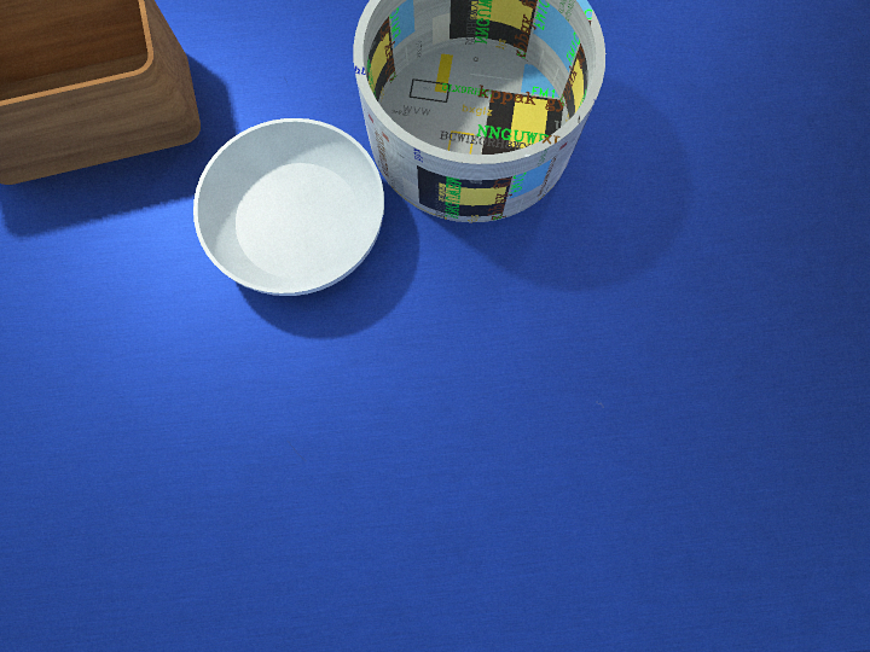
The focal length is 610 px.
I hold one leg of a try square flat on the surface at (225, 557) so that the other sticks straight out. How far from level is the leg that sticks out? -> around 90°
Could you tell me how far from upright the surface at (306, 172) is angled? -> around 90°
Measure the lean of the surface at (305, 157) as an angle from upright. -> around 55°
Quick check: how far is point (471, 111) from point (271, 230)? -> around 14.1 centimetres
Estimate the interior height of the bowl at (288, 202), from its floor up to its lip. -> around 2.2 centimetres
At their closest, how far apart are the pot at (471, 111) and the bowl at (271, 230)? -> around 0.5 centimetres
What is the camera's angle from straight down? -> around 14°
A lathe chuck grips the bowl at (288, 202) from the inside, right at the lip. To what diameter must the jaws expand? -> around 9.8 centimetres
